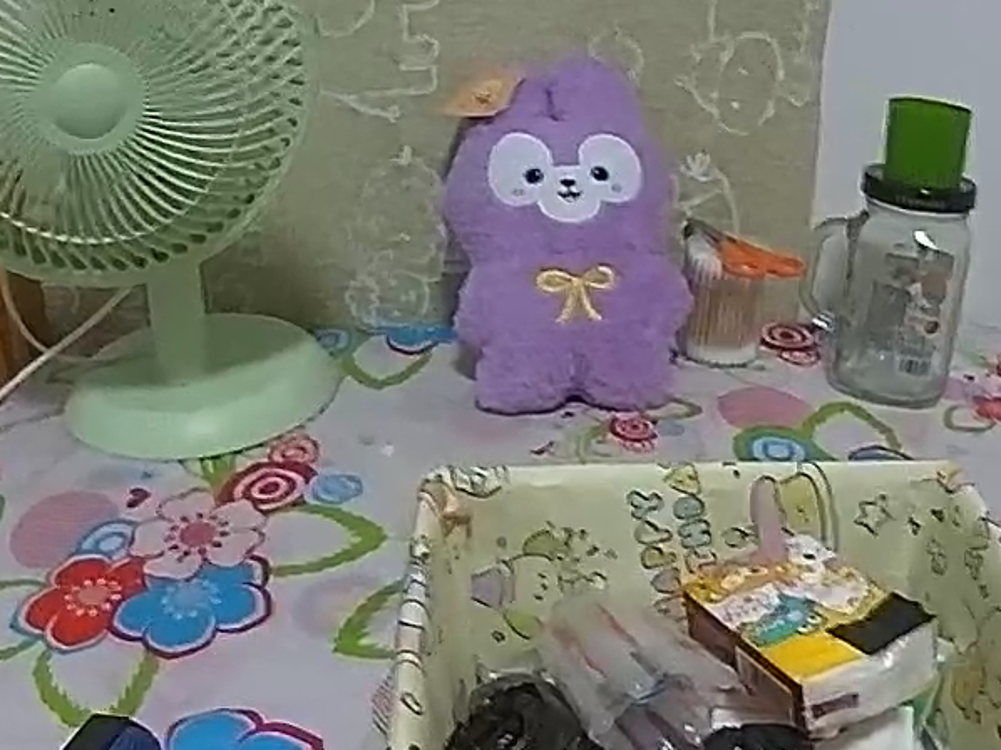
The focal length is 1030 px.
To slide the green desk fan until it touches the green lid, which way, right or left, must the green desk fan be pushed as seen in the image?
right
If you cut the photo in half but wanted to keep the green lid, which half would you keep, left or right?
right
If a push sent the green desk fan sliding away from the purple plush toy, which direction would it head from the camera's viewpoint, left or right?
left
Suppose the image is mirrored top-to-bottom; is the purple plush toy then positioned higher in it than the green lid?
yes
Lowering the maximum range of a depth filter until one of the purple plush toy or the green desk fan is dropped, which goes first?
the purple plush toy
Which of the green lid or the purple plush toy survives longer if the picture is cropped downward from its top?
the purple plush toy
